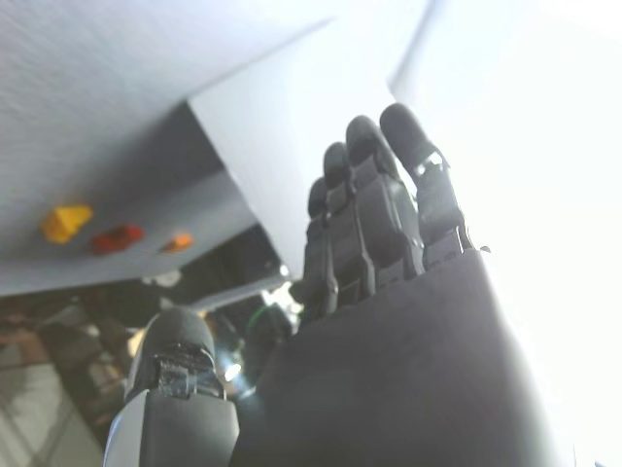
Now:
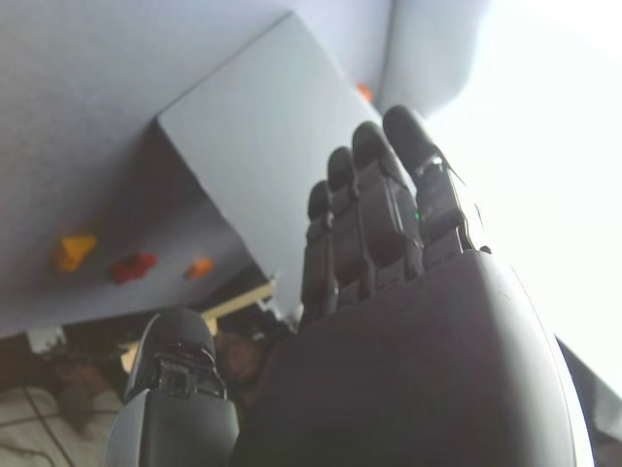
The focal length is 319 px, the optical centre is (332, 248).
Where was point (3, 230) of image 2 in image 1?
[0, 196]
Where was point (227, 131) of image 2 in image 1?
[263, 125]
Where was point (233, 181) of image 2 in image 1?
[265, 177]
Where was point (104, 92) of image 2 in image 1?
[143, 68]
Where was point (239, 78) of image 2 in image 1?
[279, 70]
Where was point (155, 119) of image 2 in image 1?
[185, 99]
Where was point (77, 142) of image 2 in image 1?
[101, 114]
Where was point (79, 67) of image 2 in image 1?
[126, 40]
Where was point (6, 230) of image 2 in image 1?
[3, 196]
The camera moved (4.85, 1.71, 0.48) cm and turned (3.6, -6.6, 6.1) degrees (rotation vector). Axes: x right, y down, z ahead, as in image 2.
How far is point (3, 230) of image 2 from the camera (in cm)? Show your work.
Same point in image 1: (0, 196)
Lens distortion: too large to triangulate
Depth by eye ≈ 25.5 cm
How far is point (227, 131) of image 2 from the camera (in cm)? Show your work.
Same point in image 1: (263, 125)
Lens distortion: small
Without the rotation = (263, 125) rotated by (-3.6, 6.6, -6.1) degrees = (291, 155)
Disparity in x = 291 − 227 = 64 px
Pixels from centre = 291 − 332 = -41 px
Depth = (focal length × move right − pixels from centre × move ahead) ÷ disparity = (319 × 4.85 − (-41) × 0.48) ÷ 64 = (1547.15 − (-19.68)) ÷ 64 = 1566.83 ÷ 64 = 24.5 cm
